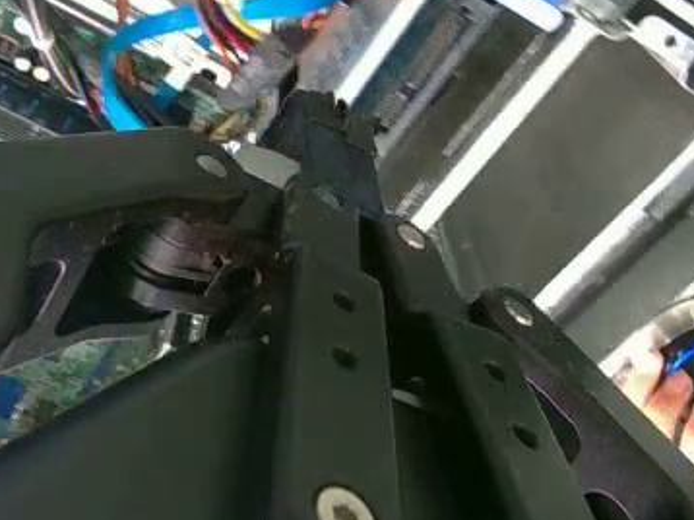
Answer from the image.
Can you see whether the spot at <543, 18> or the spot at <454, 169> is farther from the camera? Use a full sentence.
Of the spot at <543, 18> and the spot at <454, 169>, the more remote from the camera is the spot at <454, 169>.
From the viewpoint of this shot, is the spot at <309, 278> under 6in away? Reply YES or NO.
YES
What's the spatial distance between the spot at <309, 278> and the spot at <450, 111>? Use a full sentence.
The distance of the spot at <309, 278> from the spot at <450, 111> is about 4.9in.
